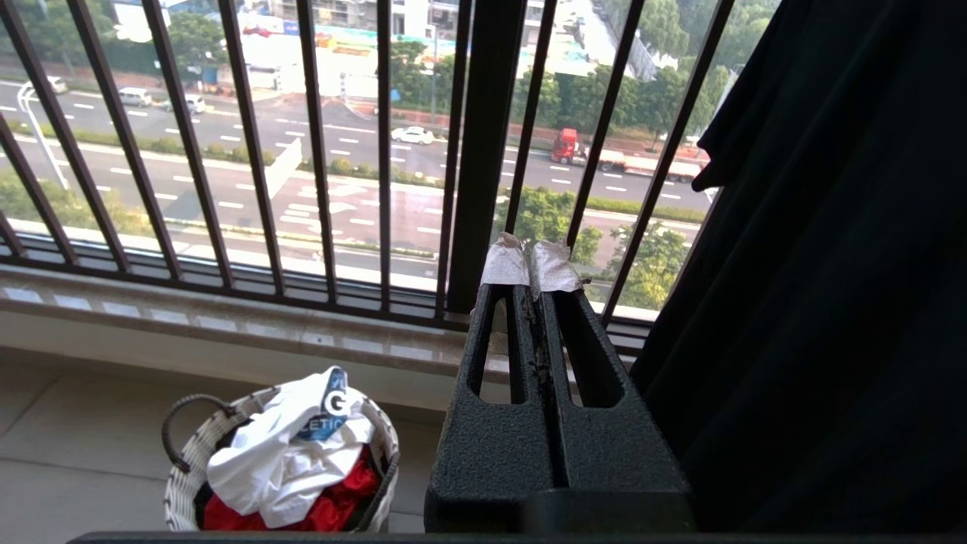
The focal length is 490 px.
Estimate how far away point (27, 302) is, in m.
1.139
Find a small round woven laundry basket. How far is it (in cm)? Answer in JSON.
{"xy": [190, 462], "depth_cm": 86.7}
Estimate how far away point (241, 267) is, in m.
1.213
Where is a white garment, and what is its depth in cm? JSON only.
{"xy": [270, 473], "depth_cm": 75.4}
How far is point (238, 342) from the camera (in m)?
1.160
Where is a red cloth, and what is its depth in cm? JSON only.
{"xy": [334, 507], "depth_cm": 79.4}
